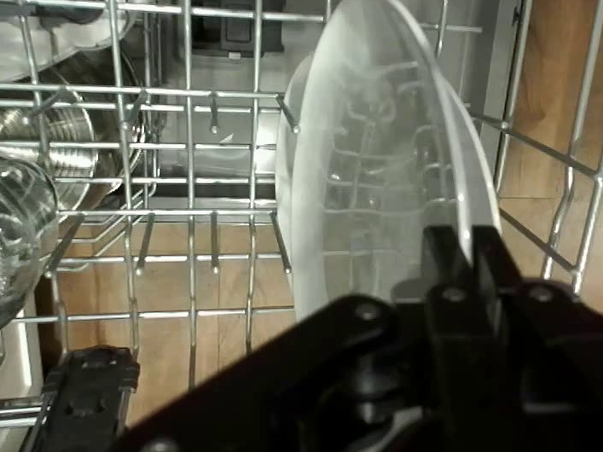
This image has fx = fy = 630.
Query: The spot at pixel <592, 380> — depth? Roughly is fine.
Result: Somewhere near 0.09 m.
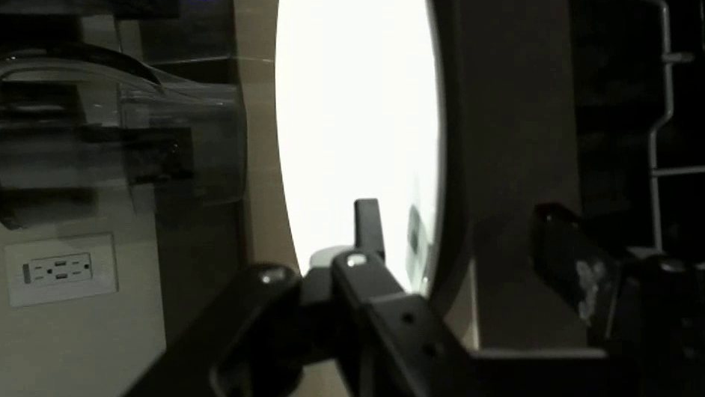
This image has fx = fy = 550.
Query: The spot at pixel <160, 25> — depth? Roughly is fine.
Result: Somewhere near 0.62 m.
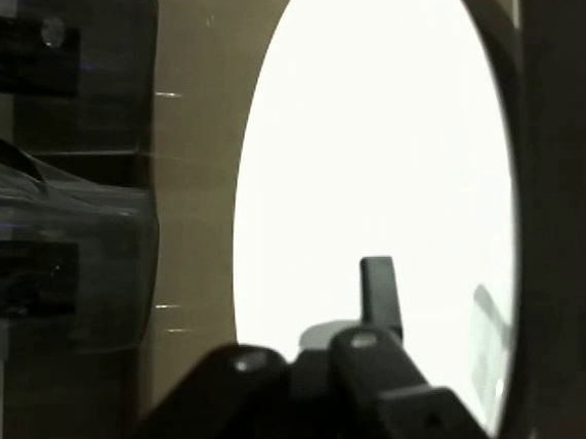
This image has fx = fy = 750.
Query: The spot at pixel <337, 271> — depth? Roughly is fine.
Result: Somewhere near 0.28 m.
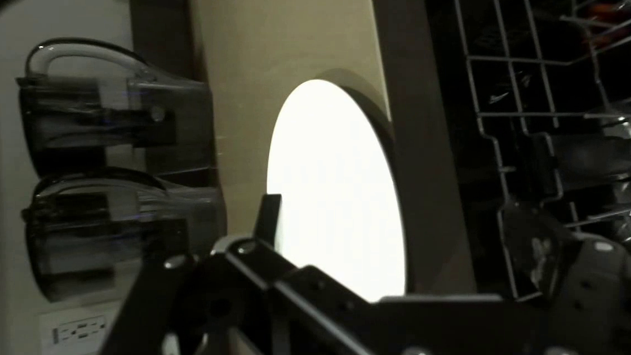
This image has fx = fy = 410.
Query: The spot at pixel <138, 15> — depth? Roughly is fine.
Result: Somewhere near 0.80 m.
